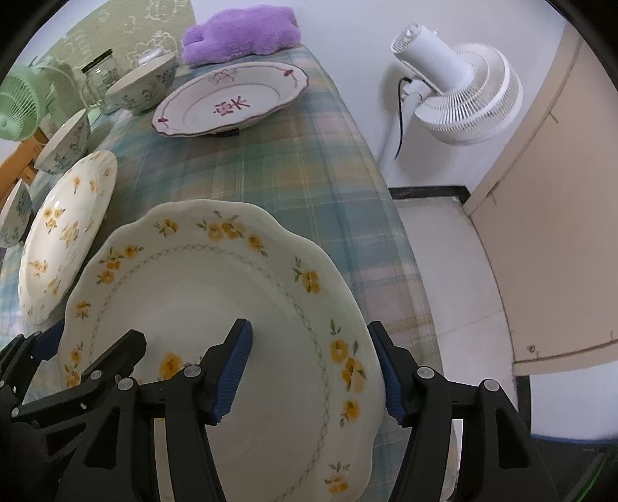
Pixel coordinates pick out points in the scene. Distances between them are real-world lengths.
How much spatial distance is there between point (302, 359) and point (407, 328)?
6.9 cm

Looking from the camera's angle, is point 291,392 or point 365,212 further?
point 365,212

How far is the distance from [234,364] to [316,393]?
0.040m

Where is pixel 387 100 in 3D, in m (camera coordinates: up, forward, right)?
(0.471, 0.535, 0.230)

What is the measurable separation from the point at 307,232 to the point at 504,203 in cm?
105.9

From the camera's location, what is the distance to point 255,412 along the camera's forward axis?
0.335 ft

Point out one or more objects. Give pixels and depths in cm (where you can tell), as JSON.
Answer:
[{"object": "beige door", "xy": [559, 232]}, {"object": "white floor fan", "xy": [459, 97], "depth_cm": 30.3}, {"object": "scalloped cream plate", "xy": [216, 294], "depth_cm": 12.7}]

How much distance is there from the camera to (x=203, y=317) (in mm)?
125

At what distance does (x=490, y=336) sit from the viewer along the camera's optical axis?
788mm

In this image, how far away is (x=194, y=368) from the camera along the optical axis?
0.072 metres

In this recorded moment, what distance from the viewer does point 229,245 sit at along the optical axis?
0.126 metres

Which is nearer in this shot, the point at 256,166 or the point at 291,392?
the point at 291,392

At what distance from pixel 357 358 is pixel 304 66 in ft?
1.273

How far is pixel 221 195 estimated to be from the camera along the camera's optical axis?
174 millimetres

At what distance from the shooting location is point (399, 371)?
2.98 inches

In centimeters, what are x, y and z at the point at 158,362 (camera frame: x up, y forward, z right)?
(-6.0, 11.5, -9.1)

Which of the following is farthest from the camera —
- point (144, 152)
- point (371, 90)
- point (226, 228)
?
point (371, 90)

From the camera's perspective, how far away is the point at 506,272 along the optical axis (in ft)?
2.617
